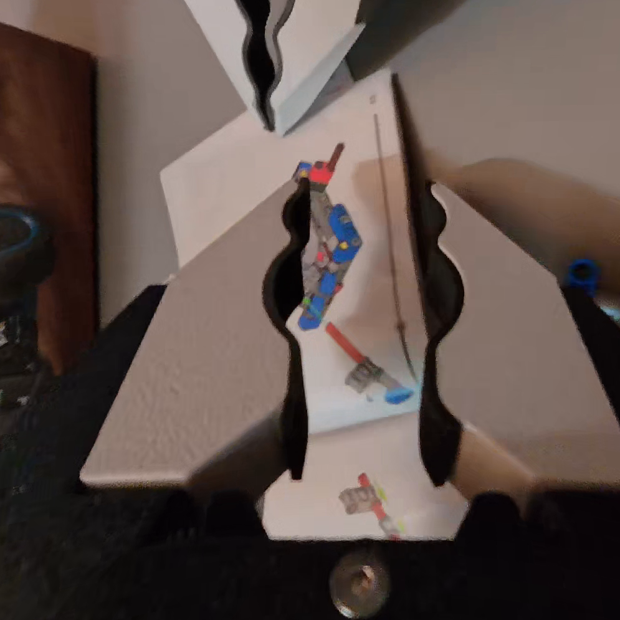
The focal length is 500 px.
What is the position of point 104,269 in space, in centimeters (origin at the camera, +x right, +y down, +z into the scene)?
(-9.8, -2.3, 26.0)

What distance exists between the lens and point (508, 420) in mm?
71

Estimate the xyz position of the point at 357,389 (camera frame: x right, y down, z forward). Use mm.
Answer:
(18, 25, 174)

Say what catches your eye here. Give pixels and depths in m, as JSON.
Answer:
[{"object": "table", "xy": [609, 42], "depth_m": 0.127}, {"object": "instruction booklet", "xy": [233, 197], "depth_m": 0.210}]

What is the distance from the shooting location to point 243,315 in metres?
0.091

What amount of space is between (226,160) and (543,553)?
0.614 ft

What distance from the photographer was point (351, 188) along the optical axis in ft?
0.576

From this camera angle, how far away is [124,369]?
0.084m

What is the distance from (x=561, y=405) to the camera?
0.235ft

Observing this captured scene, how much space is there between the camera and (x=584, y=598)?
0.051 m

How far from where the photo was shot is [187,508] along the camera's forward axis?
0.227 feet

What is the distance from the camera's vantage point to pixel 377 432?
0.178 m
